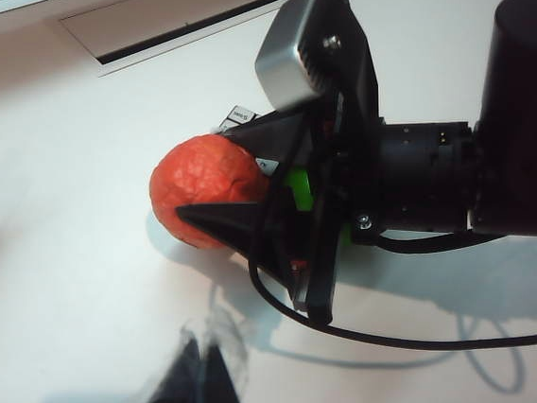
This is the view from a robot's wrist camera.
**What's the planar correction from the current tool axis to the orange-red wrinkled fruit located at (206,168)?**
Left: 0.5 inches / down: 1.4 inches.

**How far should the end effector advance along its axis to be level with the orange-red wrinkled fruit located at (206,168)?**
6.4 inches.

